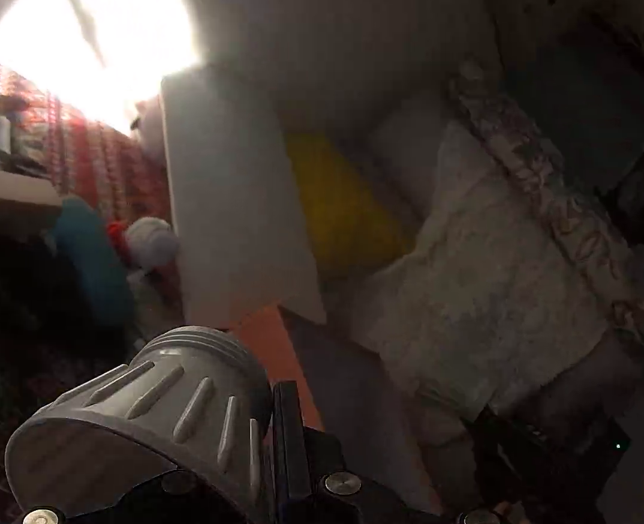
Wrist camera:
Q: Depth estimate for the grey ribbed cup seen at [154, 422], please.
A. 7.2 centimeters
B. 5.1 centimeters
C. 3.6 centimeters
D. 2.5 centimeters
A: A
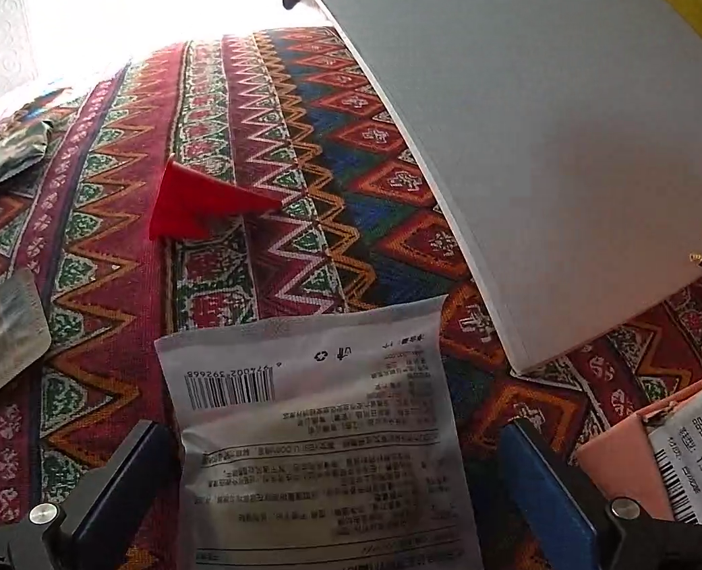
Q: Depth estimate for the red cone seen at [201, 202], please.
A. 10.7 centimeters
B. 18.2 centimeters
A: B
